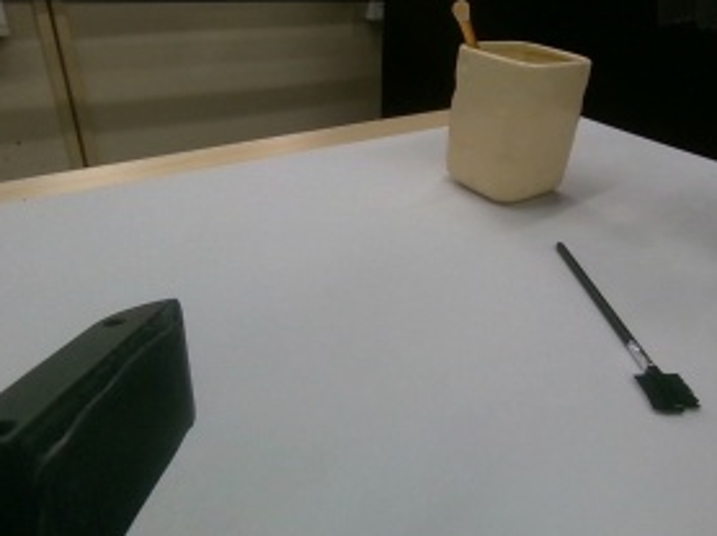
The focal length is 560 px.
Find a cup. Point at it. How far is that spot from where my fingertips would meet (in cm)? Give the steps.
Where the fingertips would meet: at (450, 318), depth ~ 11.4 cm
Cup: at (522, 81), depth ~ 39.6 cm
Forward = object depth - fingertip depth = 39.6 - 11.4 = 28.2 cm
Right of the fingertips ~ 7.5 cm
Down from the fingertips ~ -15.0 cm
Distance = sqrt(forward**2 + right**2 + down**2) = sqrt(28.2**2 + 7.5**2 + (-15.0)**2) = 32.8 cm
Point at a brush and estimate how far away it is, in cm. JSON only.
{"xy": [669, 395], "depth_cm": 27.0}
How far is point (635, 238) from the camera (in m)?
0.42
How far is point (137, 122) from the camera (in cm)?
146.4
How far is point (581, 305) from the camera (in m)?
0.34
